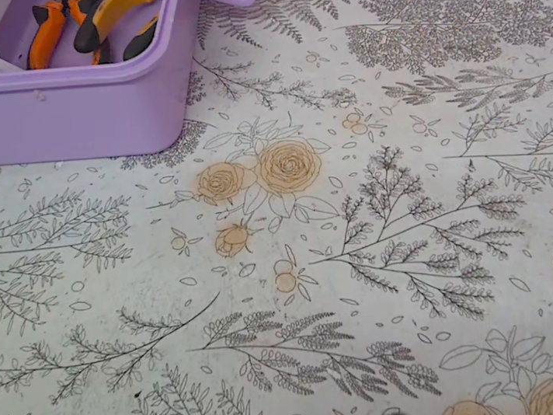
The distance between the camera and the point at (106, 341) comes out to 10in.
The direct distance between the point at (224, 272) and the point at (133, 301) works out to 2in.
The range from the camera to the point at (224, 272) is 11in.
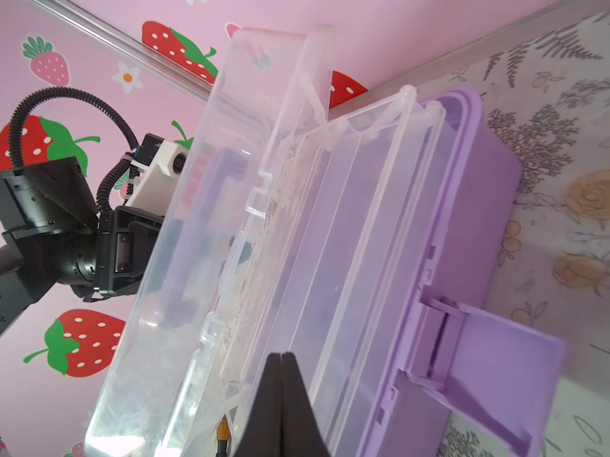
The distance between the camera and the point at (455, 310) comes out to 5in.
The direct distance between the point at (47, 47) and the point at (38, 285) works out to 22in.
The range from the camera to the point at (47, 47) is 19in.
